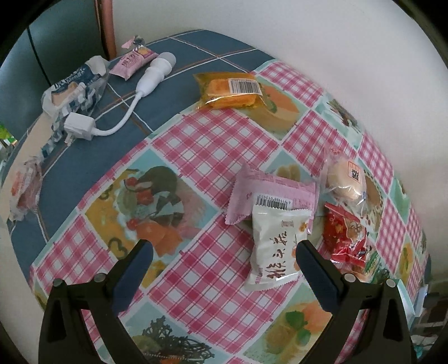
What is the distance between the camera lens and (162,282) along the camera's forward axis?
0.477 feet

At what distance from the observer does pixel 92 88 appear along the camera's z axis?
169mm

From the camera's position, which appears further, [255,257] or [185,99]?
[185,99]

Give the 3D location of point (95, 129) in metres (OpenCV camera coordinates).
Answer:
(-0.172, -0.085, 0.174)

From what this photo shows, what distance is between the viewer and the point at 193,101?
22.6cm

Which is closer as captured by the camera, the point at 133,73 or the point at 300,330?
the point at 300,330

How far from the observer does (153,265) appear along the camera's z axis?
0.150 m

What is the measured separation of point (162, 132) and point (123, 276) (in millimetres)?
180

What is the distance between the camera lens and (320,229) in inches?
7.51

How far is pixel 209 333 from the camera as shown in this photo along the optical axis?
13.3 cm

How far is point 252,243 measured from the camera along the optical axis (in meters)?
0.174

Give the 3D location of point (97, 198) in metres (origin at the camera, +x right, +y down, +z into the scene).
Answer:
(-0.145, 0.006, 0.160)

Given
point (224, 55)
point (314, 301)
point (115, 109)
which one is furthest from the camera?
point (224, 55)

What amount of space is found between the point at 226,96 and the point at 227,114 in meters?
0.031

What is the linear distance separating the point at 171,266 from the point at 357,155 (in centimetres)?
34.1

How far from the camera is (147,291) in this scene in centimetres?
13.9

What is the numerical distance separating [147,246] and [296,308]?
0.581 ft

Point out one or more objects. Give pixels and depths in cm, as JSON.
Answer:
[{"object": "white packet", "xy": [276, 246], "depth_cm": 14.8}, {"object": "pink packet", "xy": [268, 193], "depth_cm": 15.4}]
